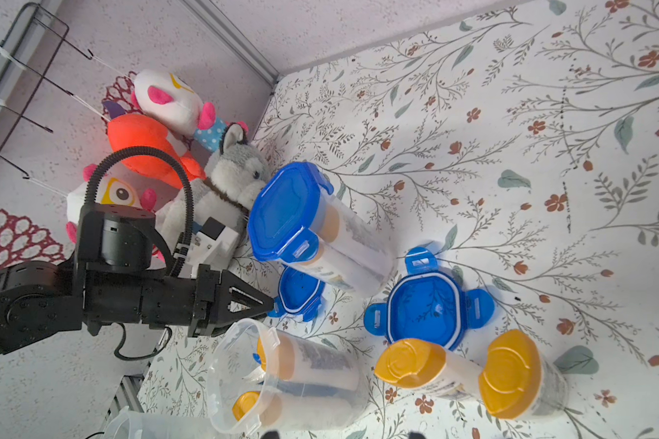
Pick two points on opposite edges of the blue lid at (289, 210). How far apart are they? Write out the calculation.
Actual size ≈ 8.3 cm
Edges: (276, 260), (302, 162)
Apparent size = sqrt((302 - 276)^2 + (260 - 162)^2) = 101 px
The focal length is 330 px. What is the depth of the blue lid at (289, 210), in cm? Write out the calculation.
Depth = focal length * actual size / apparent size = 330 * 8.3 / 101 = 27.1 cm
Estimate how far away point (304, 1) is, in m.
0.581
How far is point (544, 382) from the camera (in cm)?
17.5
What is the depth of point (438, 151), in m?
0.390
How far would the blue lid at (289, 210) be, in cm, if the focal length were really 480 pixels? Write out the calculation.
Depth = focal length * actual size / apparent size = 480 * 8.3 / 101 = 39.4 cm
